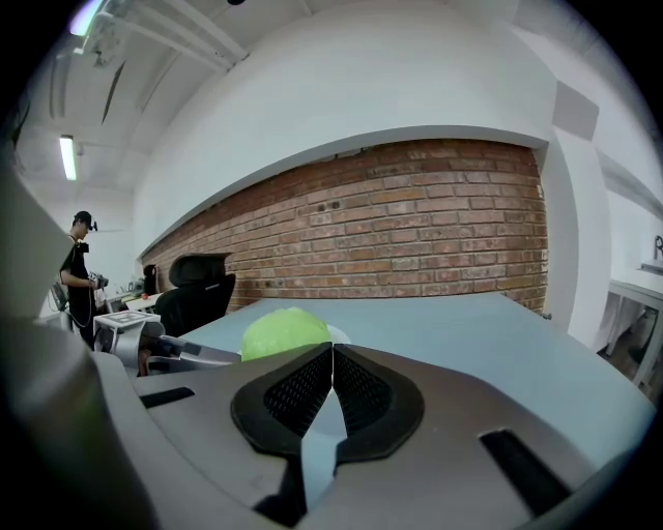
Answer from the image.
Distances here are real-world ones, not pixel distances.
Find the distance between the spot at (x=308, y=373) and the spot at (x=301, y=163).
About 0.777m.
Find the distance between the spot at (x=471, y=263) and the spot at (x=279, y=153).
About 0.941m.
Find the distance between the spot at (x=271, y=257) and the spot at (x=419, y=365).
About 0.844m.
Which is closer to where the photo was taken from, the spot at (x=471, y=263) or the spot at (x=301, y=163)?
The spot at (x=471, y=263).
